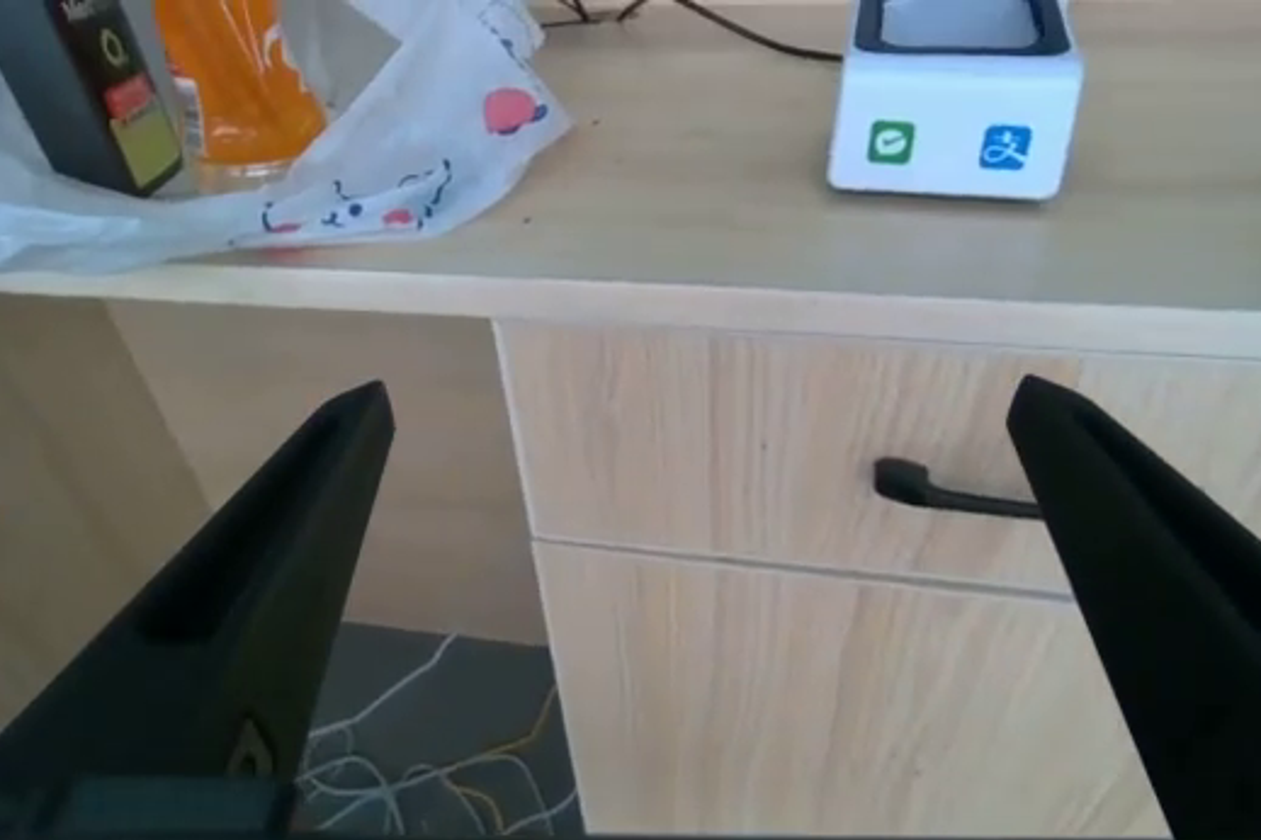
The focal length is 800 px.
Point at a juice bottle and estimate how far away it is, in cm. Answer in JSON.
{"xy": [253, 117], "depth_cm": 36.5}
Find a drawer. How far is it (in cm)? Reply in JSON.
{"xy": [703, 438], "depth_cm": 34.5}
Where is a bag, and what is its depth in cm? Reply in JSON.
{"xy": [438, 134], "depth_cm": 35.0}
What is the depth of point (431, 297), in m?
0.31
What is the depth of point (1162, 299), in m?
0.28
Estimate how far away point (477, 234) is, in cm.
33.5
